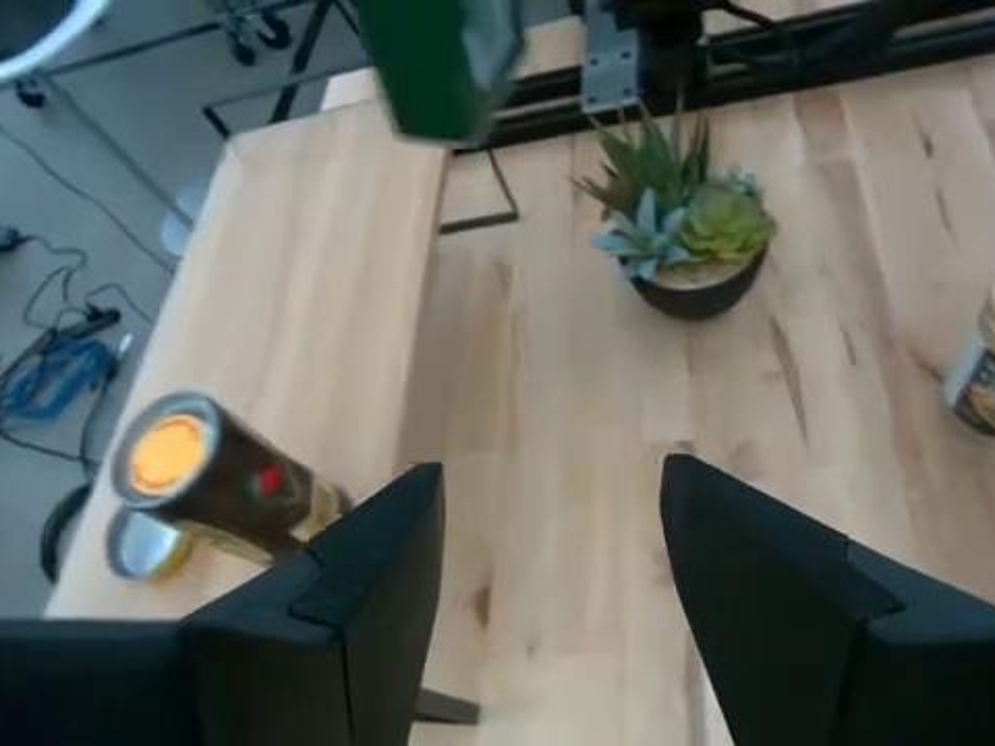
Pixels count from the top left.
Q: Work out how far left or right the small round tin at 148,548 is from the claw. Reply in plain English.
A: From here, 19.1 centimeters left.
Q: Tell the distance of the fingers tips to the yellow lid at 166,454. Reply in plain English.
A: The gap is 19.0 centimeters.
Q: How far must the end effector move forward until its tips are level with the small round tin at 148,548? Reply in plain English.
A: Looks like 19.7 centimeters.
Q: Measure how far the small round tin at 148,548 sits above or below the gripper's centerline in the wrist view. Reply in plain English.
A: Offset is 14.4 centimeters down.
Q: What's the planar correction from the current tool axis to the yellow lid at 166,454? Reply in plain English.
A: The gripper should go 13.2 centimeters left and 5.5 centimeters down.
